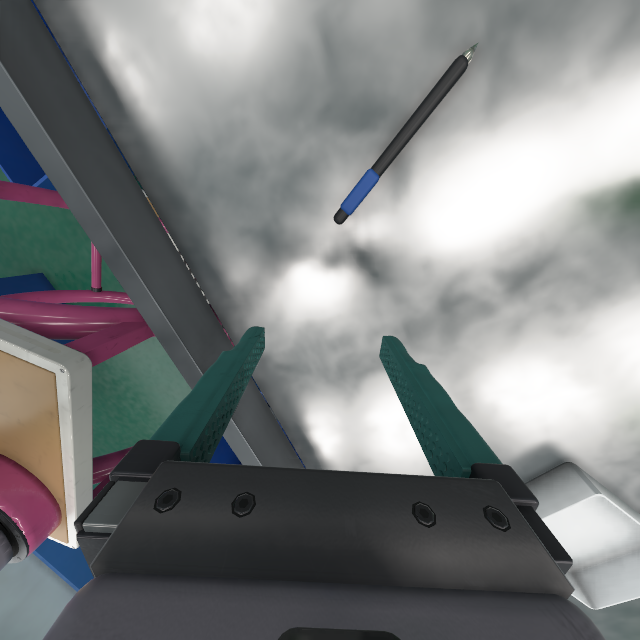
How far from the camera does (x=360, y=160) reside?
263mm

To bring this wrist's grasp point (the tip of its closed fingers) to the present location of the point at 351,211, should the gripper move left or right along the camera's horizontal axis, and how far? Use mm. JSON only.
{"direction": "right", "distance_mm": 33}

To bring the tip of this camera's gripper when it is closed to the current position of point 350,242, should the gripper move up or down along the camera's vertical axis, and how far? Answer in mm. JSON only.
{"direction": "up", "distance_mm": 111}

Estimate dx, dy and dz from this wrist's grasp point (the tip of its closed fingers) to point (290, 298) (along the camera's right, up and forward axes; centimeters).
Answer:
(-4.3, 4.5, 16.3)

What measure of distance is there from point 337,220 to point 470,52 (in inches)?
7.06

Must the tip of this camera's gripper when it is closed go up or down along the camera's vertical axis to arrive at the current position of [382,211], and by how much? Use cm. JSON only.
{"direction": "up", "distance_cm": 14.1}

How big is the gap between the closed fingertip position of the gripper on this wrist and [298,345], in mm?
191

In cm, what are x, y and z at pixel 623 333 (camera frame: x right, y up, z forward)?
(36.0, -1.6, 28.3)

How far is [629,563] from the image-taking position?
38.1cm

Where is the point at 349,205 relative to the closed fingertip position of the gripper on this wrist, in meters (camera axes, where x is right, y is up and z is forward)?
(0.031, 0.143, 0.098)

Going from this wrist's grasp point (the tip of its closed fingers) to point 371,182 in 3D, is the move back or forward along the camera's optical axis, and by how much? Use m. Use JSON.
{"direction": "forward", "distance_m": 0.087}

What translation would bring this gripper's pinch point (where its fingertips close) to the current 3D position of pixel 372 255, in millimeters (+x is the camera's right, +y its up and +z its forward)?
(63, 95, 128)

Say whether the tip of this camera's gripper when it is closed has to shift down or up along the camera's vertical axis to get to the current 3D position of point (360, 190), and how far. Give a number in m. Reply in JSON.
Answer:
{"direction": "up", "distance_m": 0.156}

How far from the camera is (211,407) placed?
0.289 ft

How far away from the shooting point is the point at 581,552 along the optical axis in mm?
406

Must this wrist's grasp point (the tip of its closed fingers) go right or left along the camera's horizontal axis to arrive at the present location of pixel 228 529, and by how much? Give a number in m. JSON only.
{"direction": "left", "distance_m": 0.019}

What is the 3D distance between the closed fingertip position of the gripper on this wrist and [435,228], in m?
0.21

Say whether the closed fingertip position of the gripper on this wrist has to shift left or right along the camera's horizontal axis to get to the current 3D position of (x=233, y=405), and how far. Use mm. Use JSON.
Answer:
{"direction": "left", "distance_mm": 41}
